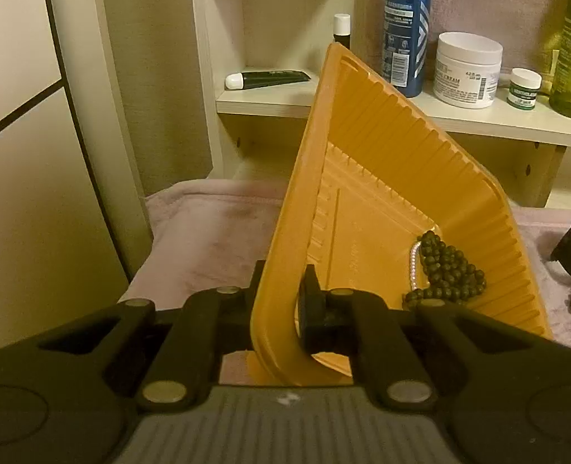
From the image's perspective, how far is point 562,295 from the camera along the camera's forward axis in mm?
296

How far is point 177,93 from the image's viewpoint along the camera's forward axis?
1.586ft

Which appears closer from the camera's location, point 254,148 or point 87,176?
point 254,148

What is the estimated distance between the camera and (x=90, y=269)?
1.872 feet

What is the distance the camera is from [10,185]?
389mm

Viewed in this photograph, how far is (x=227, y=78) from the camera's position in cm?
37.4

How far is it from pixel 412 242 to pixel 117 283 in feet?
1.662

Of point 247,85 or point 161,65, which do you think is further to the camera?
point 161,65

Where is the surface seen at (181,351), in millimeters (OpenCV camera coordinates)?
(-19, 23, 75)

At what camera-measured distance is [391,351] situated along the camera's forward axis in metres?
0.076

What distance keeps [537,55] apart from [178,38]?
0.400m

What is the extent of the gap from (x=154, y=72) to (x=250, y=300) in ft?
1.453

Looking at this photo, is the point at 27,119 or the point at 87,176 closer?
the point at 27,119

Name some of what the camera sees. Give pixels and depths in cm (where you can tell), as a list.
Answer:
- orange ribbed tray (382,164): 34.0 cm
- thin pearl strand (413,264)
- cream shelf (522,124): 32.5 cm
- white cream jar (466,69): 32.1 cm
- blue spray bottle (408,13): 30.8 cm

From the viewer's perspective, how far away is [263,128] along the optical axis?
0.465 meters

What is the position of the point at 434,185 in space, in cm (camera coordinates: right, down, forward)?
(13.2, -3.8, 35.0)

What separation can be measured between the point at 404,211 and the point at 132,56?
0.367 metres

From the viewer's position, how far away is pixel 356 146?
330 millimetres
